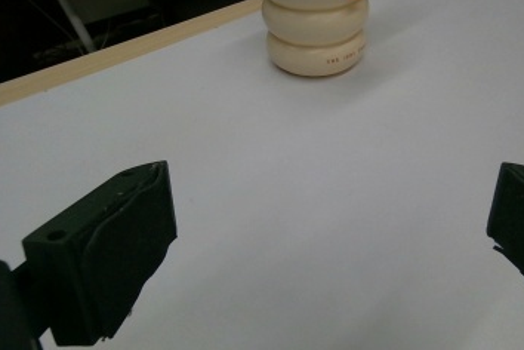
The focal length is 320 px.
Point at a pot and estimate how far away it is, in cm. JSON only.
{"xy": [317, 33], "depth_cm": 28.1}
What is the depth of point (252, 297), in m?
0.177
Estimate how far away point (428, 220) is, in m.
0.208
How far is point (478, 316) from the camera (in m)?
0.168
